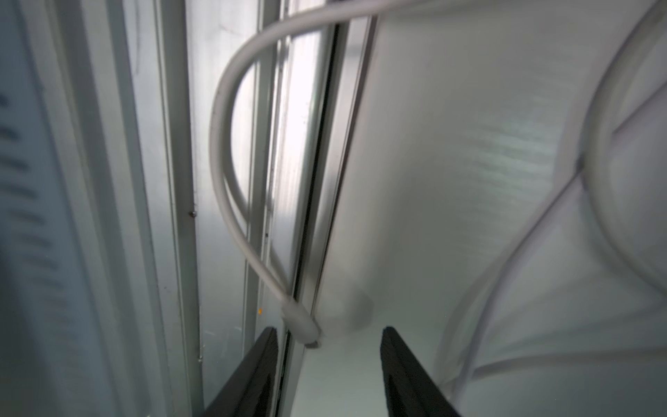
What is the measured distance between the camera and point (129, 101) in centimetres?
7.9

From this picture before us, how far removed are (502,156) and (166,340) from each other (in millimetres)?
167

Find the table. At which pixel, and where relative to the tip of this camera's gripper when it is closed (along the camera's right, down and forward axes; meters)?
[469,145], offset (0.046, -0.069, -0.019)

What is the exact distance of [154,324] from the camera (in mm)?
114

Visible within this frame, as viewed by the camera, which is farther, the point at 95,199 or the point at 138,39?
the point at 95,199

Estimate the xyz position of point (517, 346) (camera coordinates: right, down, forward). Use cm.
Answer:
(8.6, 6.0, 10.6)

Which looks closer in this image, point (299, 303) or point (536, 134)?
point (536, 134)

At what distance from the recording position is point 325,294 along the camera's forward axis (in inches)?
4.07

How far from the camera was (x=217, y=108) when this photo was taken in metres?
0.075

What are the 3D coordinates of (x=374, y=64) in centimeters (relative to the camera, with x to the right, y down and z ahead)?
(1.4, -4.0, 7.1)

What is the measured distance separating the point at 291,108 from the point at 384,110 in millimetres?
30

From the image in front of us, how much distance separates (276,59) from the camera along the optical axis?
0.236 ft

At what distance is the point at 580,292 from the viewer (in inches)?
3.65

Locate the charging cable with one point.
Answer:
[223,145]

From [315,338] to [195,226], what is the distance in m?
0.069

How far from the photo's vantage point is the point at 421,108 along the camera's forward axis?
2.91 inches

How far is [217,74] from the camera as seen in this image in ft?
0.243

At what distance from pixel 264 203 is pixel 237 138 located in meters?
0.024
